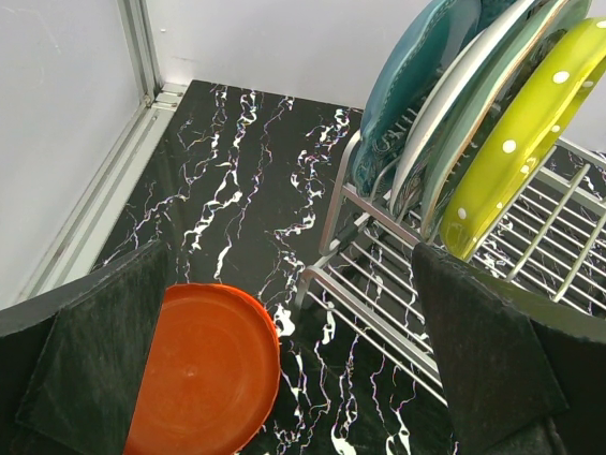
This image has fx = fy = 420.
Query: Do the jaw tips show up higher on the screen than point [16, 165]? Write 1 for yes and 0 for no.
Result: 0.
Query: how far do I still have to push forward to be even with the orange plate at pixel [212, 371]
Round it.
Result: Close to 6 cm.
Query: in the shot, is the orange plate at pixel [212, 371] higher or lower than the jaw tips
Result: The orange plate at pixel [212, 371] is lower in the shot.
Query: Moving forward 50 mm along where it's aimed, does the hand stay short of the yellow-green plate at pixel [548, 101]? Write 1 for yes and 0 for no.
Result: 1
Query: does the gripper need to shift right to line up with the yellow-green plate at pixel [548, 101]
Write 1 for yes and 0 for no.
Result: 1
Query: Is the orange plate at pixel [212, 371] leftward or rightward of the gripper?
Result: Left, I think.
